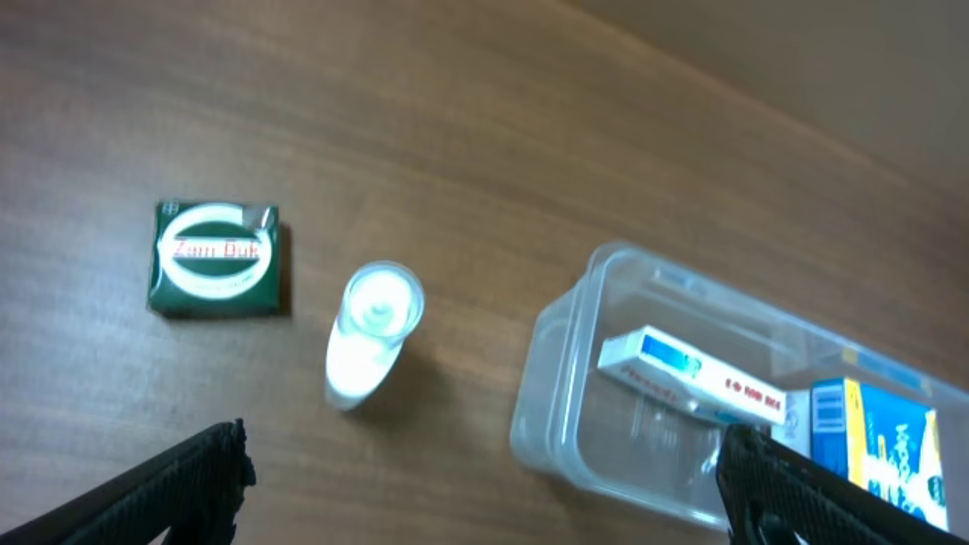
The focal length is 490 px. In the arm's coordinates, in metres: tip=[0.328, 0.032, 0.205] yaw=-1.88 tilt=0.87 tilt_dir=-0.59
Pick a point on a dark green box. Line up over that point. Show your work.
Dark green box: at (217, 236)
Where the gripper would land: (367, 457)
Offset right in the image ≈ -0.096 m
Offset up in the image ≈ 0.113 m
Image right, in the arm's axes = (cos(yaw), sin(yaw)) = (cos(-1.88), sin(-1.88)) = (-0.304, -0.953)
Image up, in the arm's axes = (-sin(yaw), cos(yaw)) = (0.953, -0.304)
Move = offset right × image right + offset up × image up = -0.096 × (-0.304, -0.953) + 0.113 × (0.953, -0.304) = (0.137, 0.057) m
Target = tip + move = (0.328, 0.032) + (0.137, 0.057) = (0.465, 0.089) m
Length of the move = √(0.137² + 0.057²) = 0.148 m
Lined up already (within 0.02 m)? 0.148 ≥ 0.02, so no
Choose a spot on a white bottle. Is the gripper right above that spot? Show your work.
White bottle: at (382, 309)
Where the gripper would land: (367, 457)
Offset right in the image ≈ -0.013 m (measured in the arm's xy plane; from this camera angle, the point appears right of the landing spot)
Offset up in the image ≈ 0.048 m
Image right, in the arm's axes = (cos(yaw), sin(yaw)) = (cos(-1.88), sin(-1.88)) = (-0.304, -0.953)
Image up, in the arm's axes = (-sin(yaw), cos(yaw)) = (0.953, -0.304)
Move = offset right × image right + offset up × image up = -0.013 × (-0.304, -0.953) + 0.048 × (0.953, -0.304) = (0.050, -0.002) m
Target = tip + move = (0.328, 0.032) + (0.050, -0.002) = (0.378, 0.030) m
Length of the move = √(0.050² + (-0.002)²) = 0.050 m
Lined up (within 0.02 m)? 0.050 ≥ 0.02, so no
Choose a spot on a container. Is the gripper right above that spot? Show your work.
Container: at (597, 436)
Where the gripper would land: (367, 457)
Offset right in the image ≈ 0.153 m
Offset up in the image ≈ 0.014 m
Image right, in the arm's axes = (cos(yaw), sin(yaw)) = (cos(-1.88), sin(-1.88)) = (-0.304, -0.953)
Image up, in the arm's axes = (-sin(yaw), cos(yaw)) = (0.953, -0.304)
Move = offset right × image right + offset up × image up = 0.153 × (-0.304, -0.953) + 0.014 × (0.953, -0.304) = (-0.033, -0.150) m
Target = tip + move = (0.328, 0.032) + (-0.033, -0.150) = (0.295, -0.118) m
Length of the move = √((-0.033)² + (-0.150)²) = 0.154 m
Lined up (within 0.02 m)? 0.154 ≥ 0.02, so no
